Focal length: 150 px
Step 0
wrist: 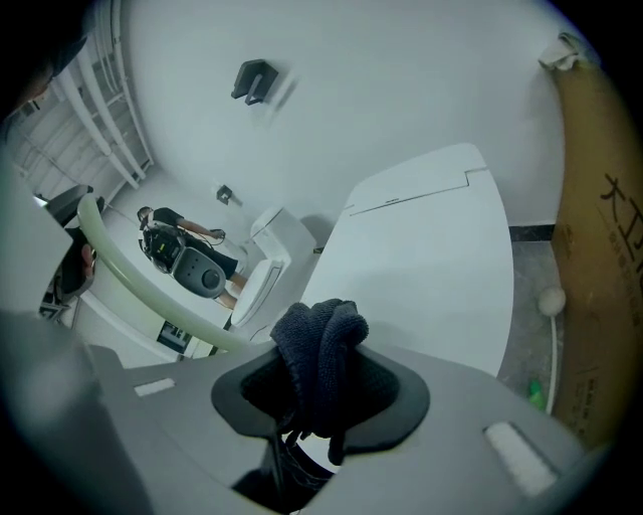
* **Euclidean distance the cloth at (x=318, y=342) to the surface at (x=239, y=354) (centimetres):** 4.5
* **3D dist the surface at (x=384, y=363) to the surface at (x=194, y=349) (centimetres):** 308.8
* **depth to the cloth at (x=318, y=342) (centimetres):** 8.2
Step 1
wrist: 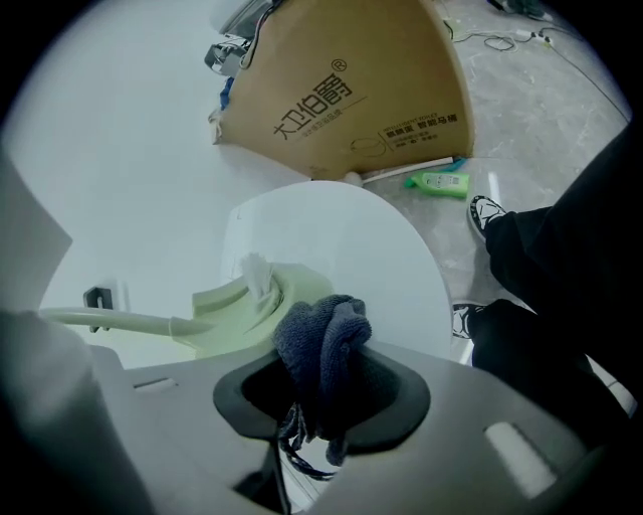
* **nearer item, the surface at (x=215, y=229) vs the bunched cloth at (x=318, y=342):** bunched cloth at (x=318, y=342)
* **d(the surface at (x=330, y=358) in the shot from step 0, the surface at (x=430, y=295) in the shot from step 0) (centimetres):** 16.3
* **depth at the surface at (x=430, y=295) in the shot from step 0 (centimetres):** 16.7
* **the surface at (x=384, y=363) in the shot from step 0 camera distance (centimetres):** 6.4
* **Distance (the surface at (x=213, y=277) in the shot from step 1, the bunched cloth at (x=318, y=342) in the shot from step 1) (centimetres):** 74.7
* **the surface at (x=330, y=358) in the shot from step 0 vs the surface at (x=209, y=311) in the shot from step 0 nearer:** surface at (x=330, y=358) in the shot from step 0
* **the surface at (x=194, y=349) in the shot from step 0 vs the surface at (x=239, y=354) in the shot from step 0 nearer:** surface at (x=239, y=354) in the shot from step 0
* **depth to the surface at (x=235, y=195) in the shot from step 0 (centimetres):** 126.5
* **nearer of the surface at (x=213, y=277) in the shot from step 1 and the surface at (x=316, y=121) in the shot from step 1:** surface at (x=316, y=121) in the shot from step 1
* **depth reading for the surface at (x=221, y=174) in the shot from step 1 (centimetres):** 55.8
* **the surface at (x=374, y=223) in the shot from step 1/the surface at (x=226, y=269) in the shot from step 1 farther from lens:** surface at (x=226, y=269) in the shot from step 1
